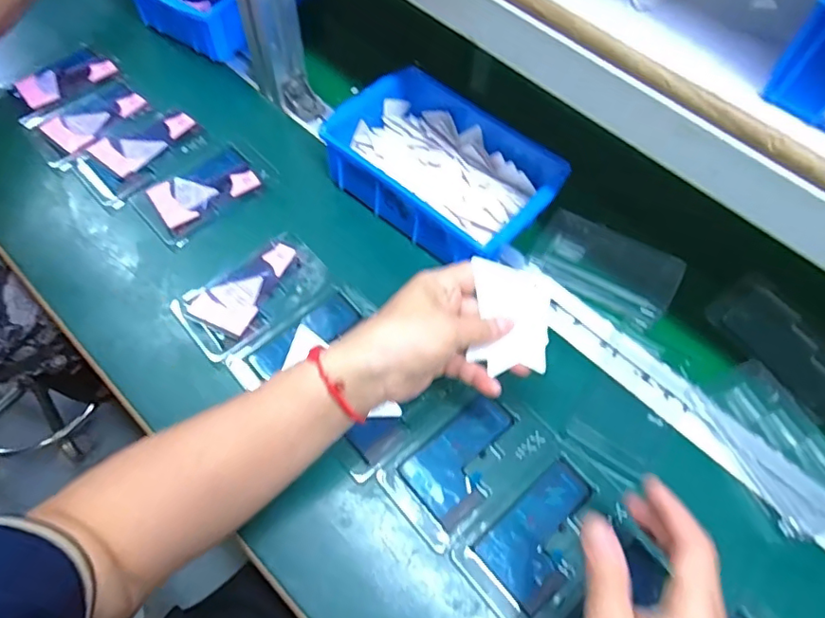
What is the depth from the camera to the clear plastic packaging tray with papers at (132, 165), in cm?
55.7
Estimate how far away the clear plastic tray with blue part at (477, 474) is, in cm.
42.7
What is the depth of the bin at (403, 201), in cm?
52.6
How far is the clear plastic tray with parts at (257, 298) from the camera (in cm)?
48.6
